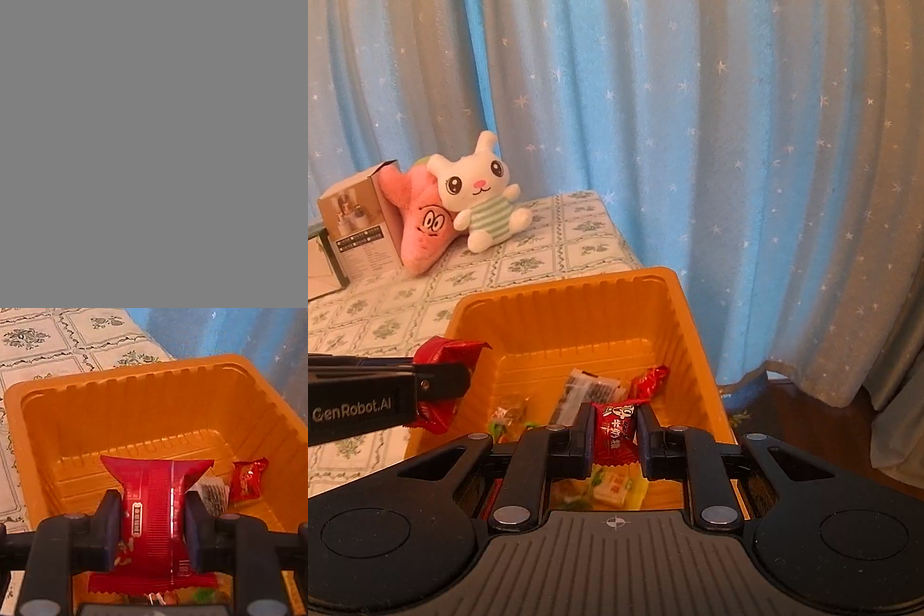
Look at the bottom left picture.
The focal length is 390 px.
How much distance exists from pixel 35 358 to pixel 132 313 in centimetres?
49.8

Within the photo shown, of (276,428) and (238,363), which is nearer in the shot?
(276,428)

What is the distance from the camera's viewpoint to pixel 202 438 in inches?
14.13

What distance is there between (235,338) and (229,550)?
3.129ft

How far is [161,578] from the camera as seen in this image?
0.435 feet

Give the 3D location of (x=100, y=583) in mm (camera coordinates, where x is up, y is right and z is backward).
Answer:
(-44, -19, -134)

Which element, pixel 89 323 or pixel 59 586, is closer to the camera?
pixel 59 586

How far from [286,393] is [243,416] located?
2.844 ft

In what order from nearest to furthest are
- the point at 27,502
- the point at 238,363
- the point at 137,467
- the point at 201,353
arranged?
1. the point at 137,467
2. the point at 27,502
3. the point at 238,363
4. the point at 201,353

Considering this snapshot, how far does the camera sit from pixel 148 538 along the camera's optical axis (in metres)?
0.133

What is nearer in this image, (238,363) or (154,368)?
(154,368)

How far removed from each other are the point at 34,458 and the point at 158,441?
0.448 feet

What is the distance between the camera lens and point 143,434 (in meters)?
0.338

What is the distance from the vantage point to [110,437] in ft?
1.063

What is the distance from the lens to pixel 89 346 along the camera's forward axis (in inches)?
16.38

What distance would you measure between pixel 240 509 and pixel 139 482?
191 millimetres

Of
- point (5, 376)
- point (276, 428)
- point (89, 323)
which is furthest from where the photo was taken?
point (89, 323)

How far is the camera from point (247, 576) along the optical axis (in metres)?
0.076

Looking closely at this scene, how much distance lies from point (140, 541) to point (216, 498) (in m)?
0.166

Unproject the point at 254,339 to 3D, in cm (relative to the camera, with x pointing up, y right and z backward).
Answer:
(33.3, 27.9, -100.7)

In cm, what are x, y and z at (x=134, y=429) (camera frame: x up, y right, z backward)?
(2.8, -1.6, -33.0)

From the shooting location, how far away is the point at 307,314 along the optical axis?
940mm

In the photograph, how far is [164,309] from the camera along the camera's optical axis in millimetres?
827
